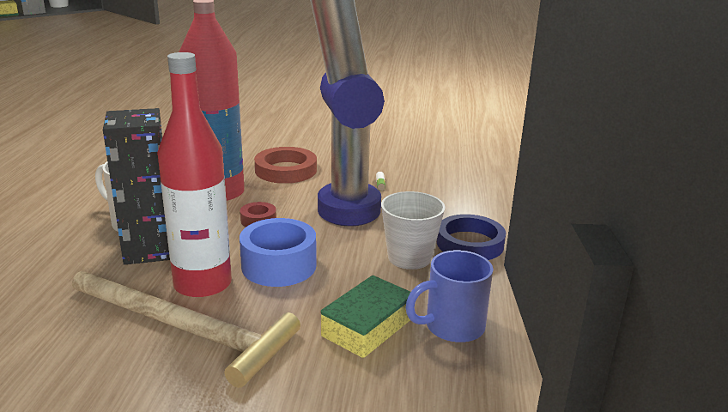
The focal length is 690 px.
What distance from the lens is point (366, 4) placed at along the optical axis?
2684 mm

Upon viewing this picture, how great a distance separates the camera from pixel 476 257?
0.825m

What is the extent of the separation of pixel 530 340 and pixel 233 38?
1689 mm

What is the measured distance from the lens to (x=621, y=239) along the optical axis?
0.454 m

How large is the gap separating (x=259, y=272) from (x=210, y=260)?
7.0cm

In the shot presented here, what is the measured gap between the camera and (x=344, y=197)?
1.052 metres

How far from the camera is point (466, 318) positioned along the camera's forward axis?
791mm

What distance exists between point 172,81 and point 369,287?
333 mm

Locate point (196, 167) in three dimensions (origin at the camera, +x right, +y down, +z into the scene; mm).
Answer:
(-195, -44, 796)

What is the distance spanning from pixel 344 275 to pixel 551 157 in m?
0.388

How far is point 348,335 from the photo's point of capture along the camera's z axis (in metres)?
0.774

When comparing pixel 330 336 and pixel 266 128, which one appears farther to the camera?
pixel 266 128

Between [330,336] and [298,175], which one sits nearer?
[330,336]

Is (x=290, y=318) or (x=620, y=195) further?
(x=290, y=318)

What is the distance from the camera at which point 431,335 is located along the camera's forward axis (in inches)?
32.13

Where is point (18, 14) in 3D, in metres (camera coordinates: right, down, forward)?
(-1.173, -0.651, 2.325)

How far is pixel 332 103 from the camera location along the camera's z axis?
0.962m
